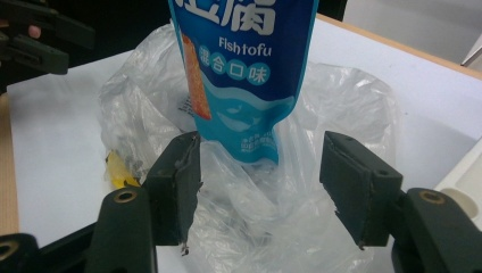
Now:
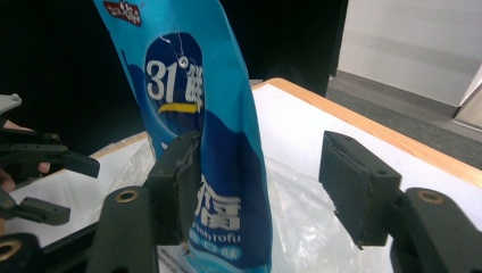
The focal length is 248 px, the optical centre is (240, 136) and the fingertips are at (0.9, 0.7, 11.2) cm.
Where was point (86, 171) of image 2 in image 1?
[81, 40]
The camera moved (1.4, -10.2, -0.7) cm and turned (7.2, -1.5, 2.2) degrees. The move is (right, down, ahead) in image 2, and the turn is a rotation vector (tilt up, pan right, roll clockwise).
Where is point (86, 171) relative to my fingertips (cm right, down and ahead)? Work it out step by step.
Match in image 1: (81, 40)
Lens distortion: small
Without the rotation = (81, 40) rotated by (-7.2, 1.5, -2.2) degrees = (93, 81)
Shift in y = 81 - 171 = -90 px
Pixels from centre = 81 - 136 = -55 px
Depth = (focal length * move down - pixels from centre * move ahead) / shift = (248 * (-10.2) - (-55) * (-0.7)) / (-90) = (-2529.6 - 38.5) / (-90) = -2568.1 / (-90) = 28.5 cm
Right of the camera ≈ -17.8 cm
Down from the camera ≈ 4.1 cm
Offset = (right, down, depth) - fingertips = (-17.8, 4.1, 28.5) - (0.9, 0.7, 11.2) = (-18.7, 3.4, 17.3) cm
Would the fingertips close on that exact spot? no
